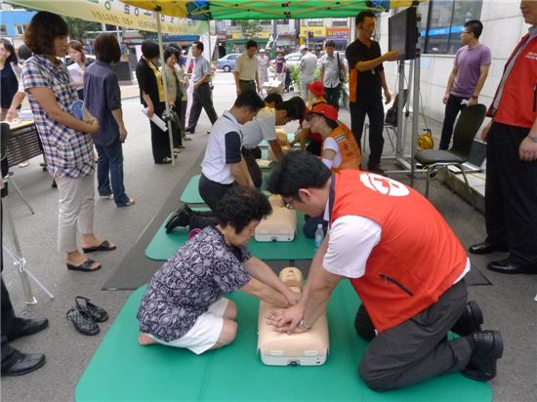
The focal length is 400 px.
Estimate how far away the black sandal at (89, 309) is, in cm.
228.1
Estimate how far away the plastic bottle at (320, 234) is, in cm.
302.1
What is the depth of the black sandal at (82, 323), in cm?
220.3
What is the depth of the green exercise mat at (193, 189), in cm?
428.9
